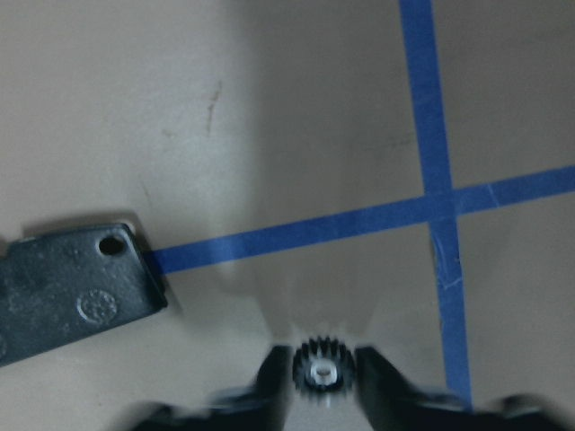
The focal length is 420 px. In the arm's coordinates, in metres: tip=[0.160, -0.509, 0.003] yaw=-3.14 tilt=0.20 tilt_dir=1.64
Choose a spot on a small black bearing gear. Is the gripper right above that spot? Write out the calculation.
Small black bearing gear: pixel (324, 368)
Going straight down, the gripper lands at: (322, 366)
Offset right in the image ≈ 0.000 m
Offset up in the image ≈ 0.006 m
Image right, in the arm's axes = (cos(yaw), sin(yaw)) = (cos(-3.14), sin(-3.14)) = (-1.000, -0.002)
Image up, in the arm's axes = (-sin(yaw), cos(yaw)) = (0.002, -1.000)
Move = offset right * image right + offset up * image up = 0.000 * (-1.000, -0.002) + 0.006 * (0.002, -1.000) = (0.000, -0.006) m
Target = tip + move = (0.160, -0.509) + (0.000, -0.006) = (0.160, -0.515) m
Distance to move = sqrt(0.000^2 + (-0.006)^2) = 0.006 m
Lined up (within 0.02 m)? 0.006 < 0.02, so yes
